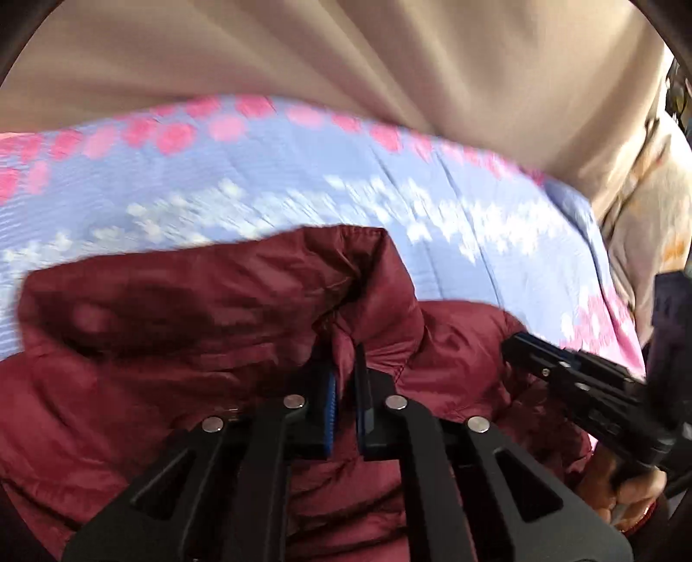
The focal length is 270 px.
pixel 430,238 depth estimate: 0.218 m.
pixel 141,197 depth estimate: 0.132 m.
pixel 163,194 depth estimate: 0.141 m.
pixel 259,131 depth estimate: 0.184 m.
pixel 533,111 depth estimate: 0.251 m.
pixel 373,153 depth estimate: 0.234 m.
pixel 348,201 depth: 0.207 m.
